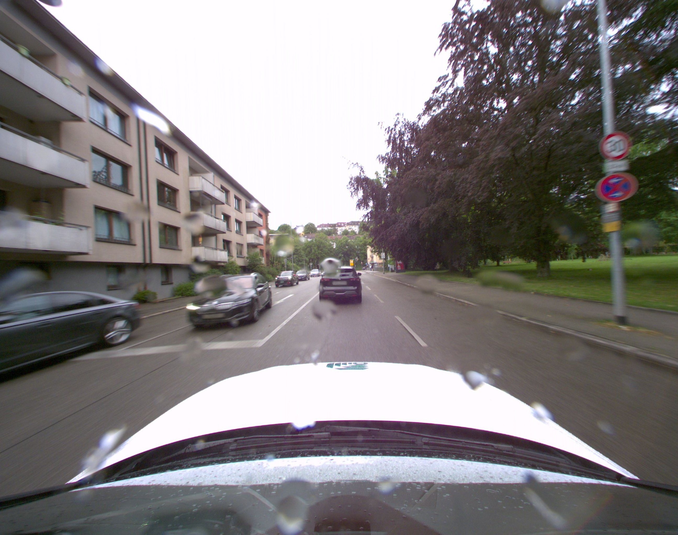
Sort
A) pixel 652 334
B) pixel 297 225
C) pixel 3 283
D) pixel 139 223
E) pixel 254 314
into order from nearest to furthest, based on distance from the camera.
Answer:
pixel 652 334
pixel 254 314
pixel 3 283
pixel 139 223
pixel 297 225

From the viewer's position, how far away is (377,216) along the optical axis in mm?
25869

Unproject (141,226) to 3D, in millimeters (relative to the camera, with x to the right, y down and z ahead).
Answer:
(-11783, -2277, 14778)

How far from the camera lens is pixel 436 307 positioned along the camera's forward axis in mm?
9473

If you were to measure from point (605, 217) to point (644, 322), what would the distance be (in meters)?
8.73

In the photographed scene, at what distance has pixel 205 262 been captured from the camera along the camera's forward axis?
72.0 feet

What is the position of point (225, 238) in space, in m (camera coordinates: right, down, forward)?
(-12.25, -2.81, 26.27)

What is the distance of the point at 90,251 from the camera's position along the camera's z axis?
10.5 metres

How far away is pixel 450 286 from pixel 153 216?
18.8 m

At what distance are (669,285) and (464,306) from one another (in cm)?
788

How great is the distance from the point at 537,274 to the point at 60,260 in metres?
24.2

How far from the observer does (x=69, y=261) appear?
1086 cm

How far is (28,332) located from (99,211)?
1134cm

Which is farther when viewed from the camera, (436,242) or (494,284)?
(436,242)

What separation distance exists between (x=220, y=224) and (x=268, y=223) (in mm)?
20386

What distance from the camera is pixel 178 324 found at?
825cm

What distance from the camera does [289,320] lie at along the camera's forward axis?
747cm

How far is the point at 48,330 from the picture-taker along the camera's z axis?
15.3 ft

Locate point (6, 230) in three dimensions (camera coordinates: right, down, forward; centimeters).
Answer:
(-1047, -108, 787)

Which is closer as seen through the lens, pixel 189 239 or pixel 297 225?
pixel 189 239

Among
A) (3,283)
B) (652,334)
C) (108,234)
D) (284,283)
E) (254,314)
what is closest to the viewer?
(652,334)

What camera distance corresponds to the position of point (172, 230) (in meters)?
18.2

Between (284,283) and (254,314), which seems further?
(284,283)
